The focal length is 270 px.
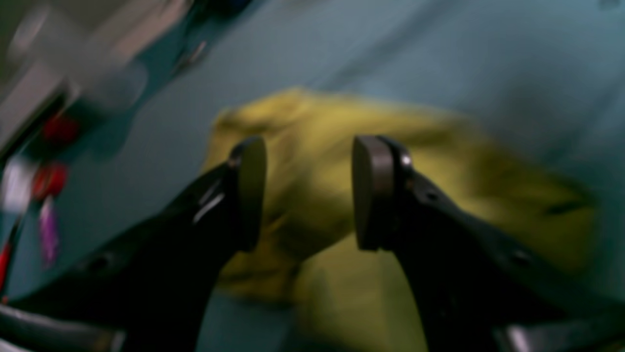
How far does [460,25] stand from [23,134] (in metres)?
0.652

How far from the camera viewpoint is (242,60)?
357 millimetres

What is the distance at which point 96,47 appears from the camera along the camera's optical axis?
13.57 inches

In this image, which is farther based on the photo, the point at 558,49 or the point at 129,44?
the point at 129,44

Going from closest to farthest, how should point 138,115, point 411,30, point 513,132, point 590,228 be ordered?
point 590,228 → point 513,132 → point 411,30 → point 138,115

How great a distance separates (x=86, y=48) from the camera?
330 millimetres

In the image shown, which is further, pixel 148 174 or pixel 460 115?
pixel 148 174

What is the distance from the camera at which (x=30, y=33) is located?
0.289 m

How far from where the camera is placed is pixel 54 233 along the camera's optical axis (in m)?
0.340

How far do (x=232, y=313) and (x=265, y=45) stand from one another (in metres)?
0.327

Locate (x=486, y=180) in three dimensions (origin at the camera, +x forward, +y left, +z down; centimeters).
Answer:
(22.9, -14.6, 0.1)

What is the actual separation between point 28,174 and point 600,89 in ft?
2.351

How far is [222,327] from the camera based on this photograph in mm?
260

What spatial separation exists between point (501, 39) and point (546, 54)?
45 millimetres

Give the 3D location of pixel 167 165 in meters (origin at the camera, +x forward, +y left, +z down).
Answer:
(0.332, 0.189, -0.017)

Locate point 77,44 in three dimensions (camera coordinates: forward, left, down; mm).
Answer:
(321, 296, -165)

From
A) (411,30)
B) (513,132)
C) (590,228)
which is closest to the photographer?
(590,228)

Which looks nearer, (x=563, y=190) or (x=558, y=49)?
(x=563, y=190)

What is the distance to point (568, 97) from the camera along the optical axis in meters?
0.247

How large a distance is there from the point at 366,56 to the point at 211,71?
21.0 cm

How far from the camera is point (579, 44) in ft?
0.851

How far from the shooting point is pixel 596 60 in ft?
0.823

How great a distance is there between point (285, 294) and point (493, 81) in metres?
0.297
